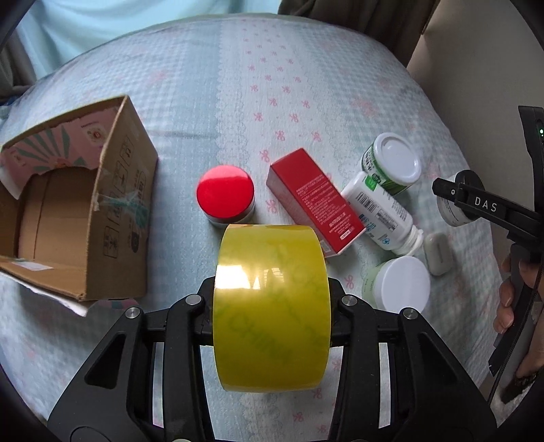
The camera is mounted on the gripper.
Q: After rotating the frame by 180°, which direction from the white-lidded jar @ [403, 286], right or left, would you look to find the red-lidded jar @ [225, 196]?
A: right
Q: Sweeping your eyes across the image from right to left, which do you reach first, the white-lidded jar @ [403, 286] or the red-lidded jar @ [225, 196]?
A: the white-lidded jar
